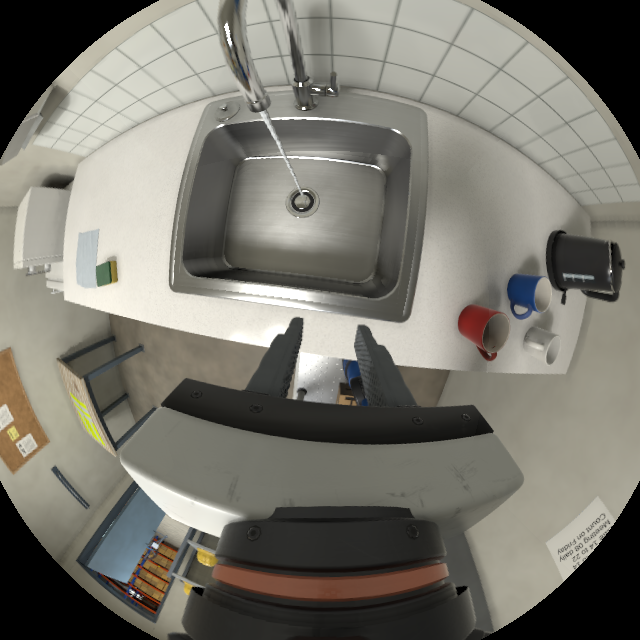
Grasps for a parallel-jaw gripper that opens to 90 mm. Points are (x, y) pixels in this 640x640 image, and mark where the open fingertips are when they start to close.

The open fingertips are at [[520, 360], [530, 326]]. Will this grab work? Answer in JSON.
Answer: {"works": false, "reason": "misses"}

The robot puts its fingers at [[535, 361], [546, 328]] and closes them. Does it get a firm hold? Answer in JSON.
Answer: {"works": true}

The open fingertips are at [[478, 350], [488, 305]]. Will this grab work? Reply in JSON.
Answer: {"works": true}

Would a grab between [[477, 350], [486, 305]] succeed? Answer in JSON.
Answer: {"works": true}

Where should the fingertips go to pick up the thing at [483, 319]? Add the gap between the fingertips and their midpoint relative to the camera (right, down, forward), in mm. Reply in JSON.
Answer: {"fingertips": [[478, 349], [495, 307]], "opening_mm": 90, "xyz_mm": [325, 18, 332]}

